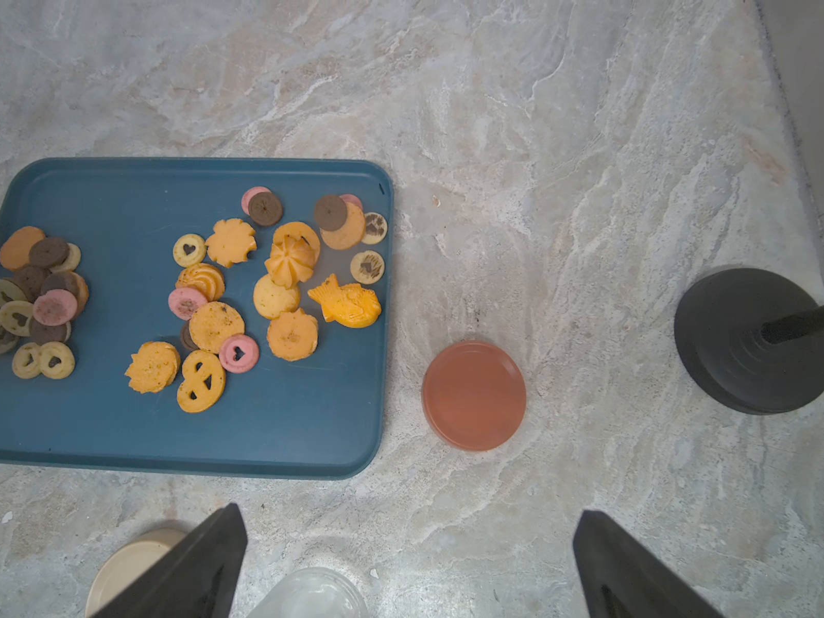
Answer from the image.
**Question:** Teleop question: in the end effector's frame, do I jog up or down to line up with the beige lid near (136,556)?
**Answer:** down

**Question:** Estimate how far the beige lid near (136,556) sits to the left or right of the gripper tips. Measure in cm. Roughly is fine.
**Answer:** 21 to the left

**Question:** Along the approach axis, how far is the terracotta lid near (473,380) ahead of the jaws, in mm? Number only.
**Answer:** 169

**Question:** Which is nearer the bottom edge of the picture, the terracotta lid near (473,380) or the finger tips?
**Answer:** the finger tips

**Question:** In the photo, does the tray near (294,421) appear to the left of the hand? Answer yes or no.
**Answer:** yes

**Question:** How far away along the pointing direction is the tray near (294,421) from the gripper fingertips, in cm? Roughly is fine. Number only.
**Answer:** 17

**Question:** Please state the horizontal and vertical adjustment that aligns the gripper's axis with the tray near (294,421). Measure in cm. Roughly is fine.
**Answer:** 10 to the left and 11 down

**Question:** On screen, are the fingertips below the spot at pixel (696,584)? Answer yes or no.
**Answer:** no

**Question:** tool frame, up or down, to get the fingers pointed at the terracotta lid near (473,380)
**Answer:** down

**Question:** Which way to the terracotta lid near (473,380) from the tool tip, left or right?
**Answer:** right

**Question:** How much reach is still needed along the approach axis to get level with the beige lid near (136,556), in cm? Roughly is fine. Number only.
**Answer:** 10

